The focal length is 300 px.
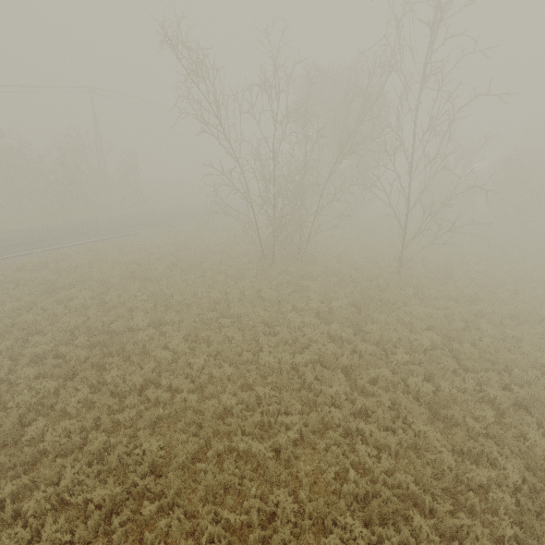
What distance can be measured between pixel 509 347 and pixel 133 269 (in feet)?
59.0

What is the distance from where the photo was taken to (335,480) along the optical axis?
23.0 ft

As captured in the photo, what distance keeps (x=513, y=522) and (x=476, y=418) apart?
240 cm

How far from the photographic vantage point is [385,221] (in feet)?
95.7

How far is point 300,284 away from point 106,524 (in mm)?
11880

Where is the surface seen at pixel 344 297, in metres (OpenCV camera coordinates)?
(3.52, 1.24, 14.75)

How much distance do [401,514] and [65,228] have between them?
27375 millimetres

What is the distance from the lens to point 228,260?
18.0 metres

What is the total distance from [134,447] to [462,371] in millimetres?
10155

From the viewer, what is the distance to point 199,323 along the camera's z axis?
1245 cm

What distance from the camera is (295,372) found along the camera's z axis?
9.35m

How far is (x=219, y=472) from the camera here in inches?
268

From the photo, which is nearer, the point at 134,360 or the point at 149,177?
the point at 134,360

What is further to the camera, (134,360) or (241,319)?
(241,319)

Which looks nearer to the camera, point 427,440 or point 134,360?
point 427,440

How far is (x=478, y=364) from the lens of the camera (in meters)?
10.2

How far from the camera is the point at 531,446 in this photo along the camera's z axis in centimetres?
782

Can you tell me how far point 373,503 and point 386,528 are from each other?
0.43m

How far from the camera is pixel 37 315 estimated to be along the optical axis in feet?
40.6

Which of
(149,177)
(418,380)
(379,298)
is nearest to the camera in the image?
(418,380)

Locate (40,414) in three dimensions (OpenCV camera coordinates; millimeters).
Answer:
(-6470, 3934, 8203)

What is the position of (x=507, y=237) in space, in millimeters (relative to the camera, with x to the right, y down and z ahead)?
(19537, -2917, 24986)

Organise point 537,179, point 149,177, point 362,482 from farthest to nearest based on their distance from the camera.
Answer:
point 149,177, point 537,179, point 362,482
